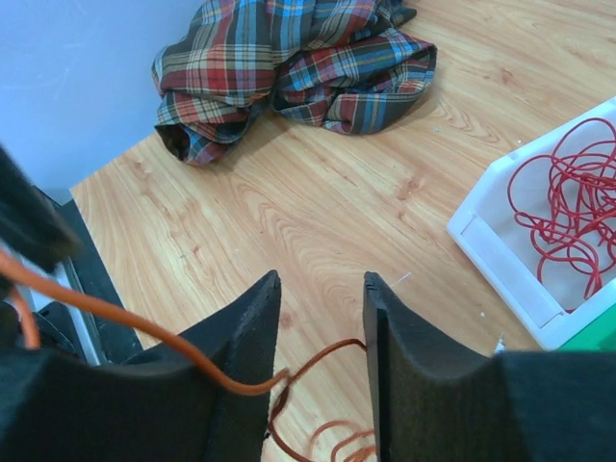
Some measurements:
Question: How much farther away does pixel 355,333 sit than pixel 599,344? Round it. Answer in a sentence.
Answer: Taking pixel 599,344 as the reference, pixel 355,333 is farther away by 4 in.

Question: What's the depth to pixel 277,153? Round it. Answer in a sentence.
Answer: From the viewpoint of this photo, pixel 277,153 is 19 in away.

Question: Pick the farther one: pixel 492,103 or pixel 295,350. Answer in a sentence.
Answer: Measured from the camera, the farther of pixel 492,103 and pixel 295,350 is pixel 492,103.

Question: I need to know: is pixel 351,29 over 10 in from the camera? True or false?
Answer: True

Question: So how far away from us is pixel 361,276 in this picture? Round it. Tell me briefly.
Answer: Judging by eye, pixel 361,276 is 14 in from the camera.

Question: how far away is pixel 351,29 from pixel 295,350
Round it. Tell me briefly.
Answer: From pixel 295,350 to pixel 351,29 it is 13 in.

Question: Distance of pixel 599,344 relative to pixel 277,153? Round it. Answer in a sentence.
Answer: A straight line from pixel 277,153 to pixel 599,344 would be 14 in long.

